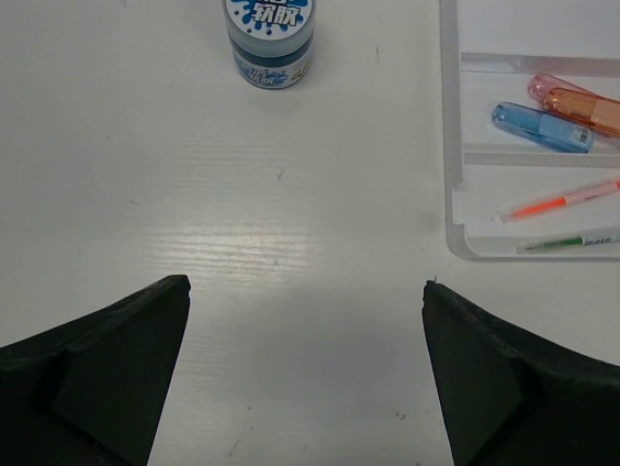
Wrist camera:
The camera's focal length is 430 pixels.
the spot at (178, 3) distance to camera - 0.360 m.
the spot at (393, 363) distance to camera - 0.336 m.
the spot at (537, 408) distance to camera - 0.068 m.
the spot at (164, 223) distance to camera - 0.340 m.
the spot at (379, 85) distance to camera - 0.361 m.
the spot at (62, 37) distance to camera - 0.352 m.
